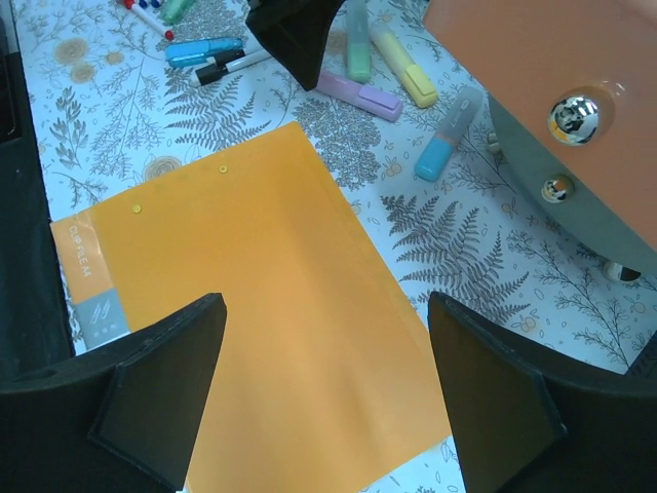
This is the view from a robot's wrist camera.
### From the camera's view, can you rule out the green highlighter at pixel x=359, y=66 being to the left of the metal knob at pixel x=557, y=189?
No.

### To make the metal knob at pixel x=557, y=189 bump the green highlighter at pixel x=359, y=66 by a sideways shove, should the shove go rightward or leftward, as the camera sees it?
Leftward.

### If a gradient fades the image to black at its top edge, which of the yellow highlighter at pixel x=414, y=79 or the metal knob at pixel x=557, y=189 would be dimmed more?
The yellow highlighter.

### From the camera's perspective, should a hand pushing the yellow highlighter at pixel x=414, y=79 sideways toward the gripper start on its left or right side?
Right.

### Should someone behind the camera, looking the same way, grab the blue pen at pixel x=434, y=158 with their right or left hand to avoid reaching across their body?
Right.

